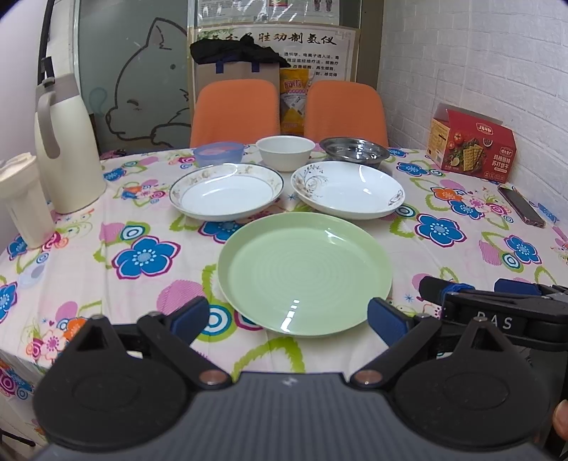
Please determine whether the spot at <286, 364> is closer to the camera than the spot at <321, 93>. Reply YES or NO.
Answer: YES
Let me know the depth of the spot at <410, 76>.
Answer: 0.991 m
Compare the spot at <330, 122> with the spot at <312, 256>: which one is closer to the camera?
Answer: The spot at <312, 256>
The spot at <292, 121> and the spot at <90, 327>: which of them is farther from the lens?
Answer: The spot at <292, 121>
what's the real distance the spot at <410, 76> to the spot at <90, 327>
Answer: 1.361 m
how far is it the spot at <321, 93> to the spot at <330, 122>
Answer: 0.131 m
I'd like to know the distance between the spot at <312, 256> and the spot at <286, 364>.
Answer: 0.139 m
